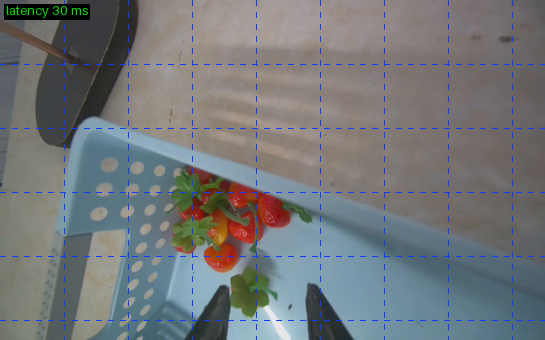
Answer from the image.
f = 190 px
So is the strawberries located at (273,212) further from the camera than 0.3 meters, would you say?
no
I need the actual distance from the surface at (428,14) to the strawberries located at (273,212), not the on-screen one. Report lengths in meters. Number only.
0.144
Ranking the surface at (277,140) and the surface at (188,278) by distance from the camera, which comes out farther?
surface at (188,278)
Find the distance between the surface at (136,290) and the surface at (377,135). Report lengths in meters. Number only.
0.202
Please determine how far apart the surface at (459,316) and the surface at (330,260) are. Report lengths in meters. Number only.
0.066
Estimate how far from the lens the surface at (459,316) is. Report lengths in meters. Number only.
0.099
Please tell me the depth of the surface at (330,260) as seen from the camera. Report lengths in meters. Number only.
0.125
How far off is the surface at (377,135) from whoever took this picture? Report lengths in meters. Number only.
0.120
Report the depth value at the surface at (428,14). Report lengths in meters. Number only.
0.112
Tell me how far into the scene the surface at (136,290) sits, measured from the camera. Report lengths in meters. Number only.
0.147
